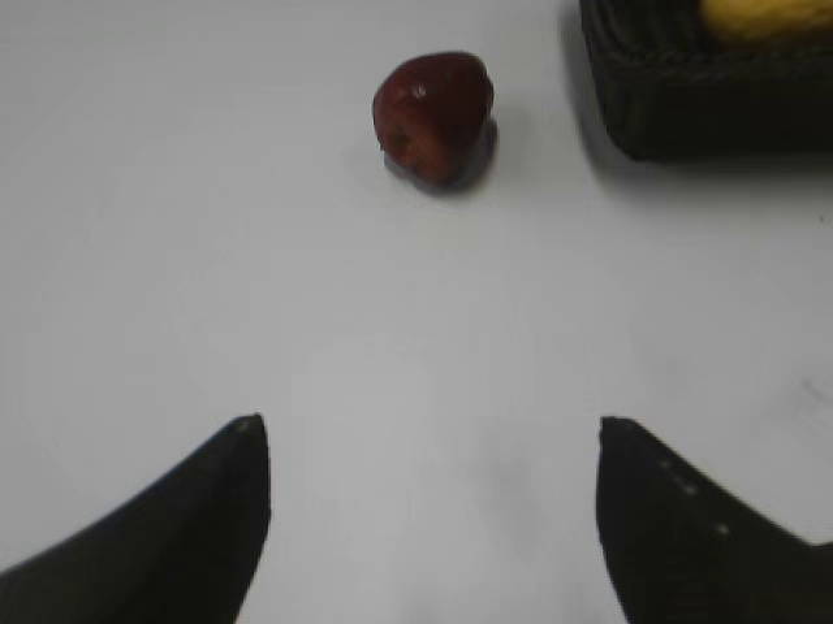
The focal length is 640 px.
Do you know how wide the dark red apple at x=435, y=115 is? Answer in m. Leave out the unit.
0.074
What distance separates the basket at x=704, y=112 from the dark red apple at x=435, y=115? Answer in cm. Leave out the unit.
15.3
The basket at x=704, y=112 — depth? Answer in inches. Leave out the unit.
14.4
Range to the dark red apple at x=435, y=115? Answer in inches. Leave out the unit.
14.7
